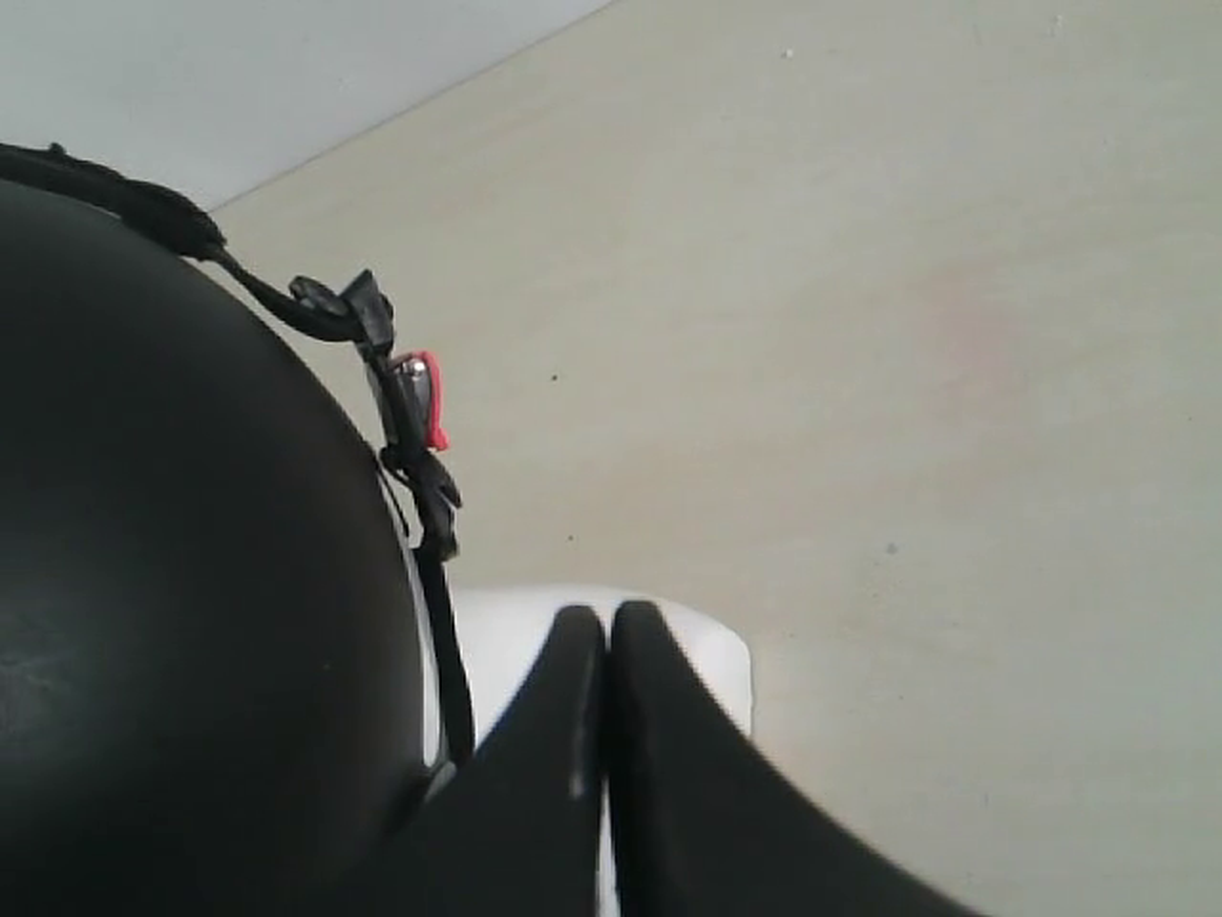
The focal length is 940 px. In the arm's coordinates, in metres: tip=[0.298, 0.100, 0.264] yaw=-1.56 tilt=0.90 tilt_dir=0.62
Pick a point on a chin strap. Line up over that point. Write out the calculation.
Chin strap: at (411, 409)
Going straight down, the gripper lands at: (1050, 737)
Error right in the picture ≈ -0.092 m
Error up in the picture ≈ 0.069 m
Picture right, in the arm's axes = (cos(yaw), sin(yaw)) = (cos(-1.56), sin(-1.56)) = (0.011, -1.000)
Picture up, in the arm's axes = (-sin(yaw), cos(yaw)) = (1.000, 0.011)
Move = error right · picture right + error up · picture up = -0.092 · (0.011, -1.000) + 0.069 · (1.000, 0.011) = (0.068, 0.093) m
Goal = tip + move = (0.298, 0.100) + (0.068, 0.093) = (0.366, 0.193) m
Distance to move = √(0.068² + 0.093²) = 0.115 m
Lined up before the move (within 0.02 m)? 0.115 ≥ 0.02, so no
